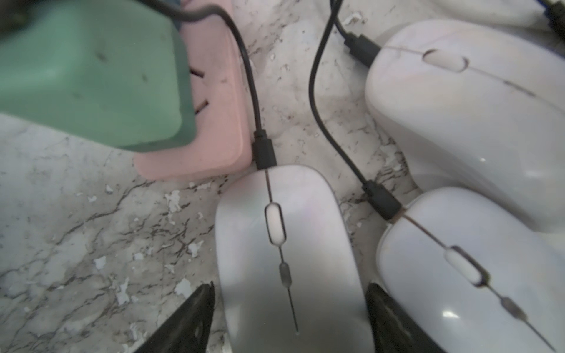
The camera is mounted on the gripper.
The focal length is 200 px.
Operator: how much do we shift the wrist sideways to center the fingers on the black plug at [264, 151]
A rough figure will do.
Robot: It comes to 1cm left.
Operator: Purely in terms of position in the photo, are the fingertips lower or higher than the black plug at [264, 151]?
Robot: The fingertips are lower in the photo.
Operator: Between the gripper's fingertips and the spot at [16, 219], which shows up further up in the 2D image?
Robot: The spot at [16, 219] is further up in the 2D image.
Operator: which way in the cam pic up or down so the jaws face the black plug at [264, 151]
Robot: Nudge it up.
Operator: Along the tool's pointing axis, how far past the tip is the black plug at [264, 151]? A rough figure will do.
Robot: That'd be 3cm.
